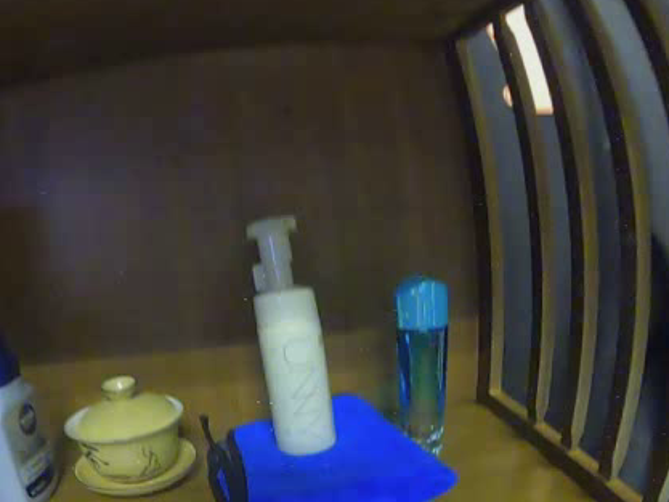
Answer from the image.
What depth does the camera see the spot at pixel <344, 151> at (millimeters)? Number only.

428

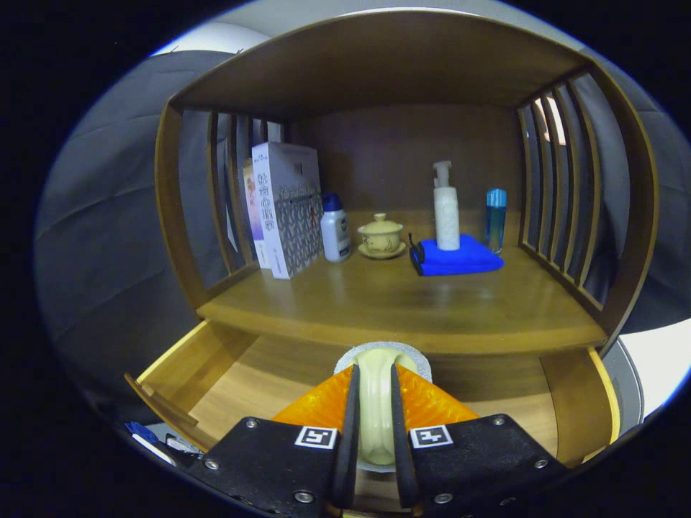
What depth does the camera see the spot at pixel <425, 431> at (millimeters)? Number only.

54

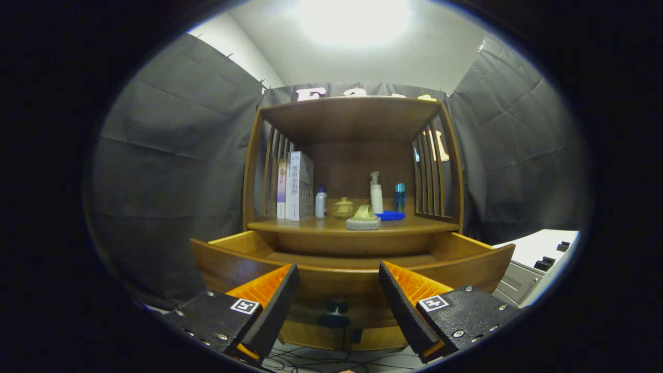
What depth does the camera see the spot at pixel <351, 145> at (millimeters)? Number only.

728

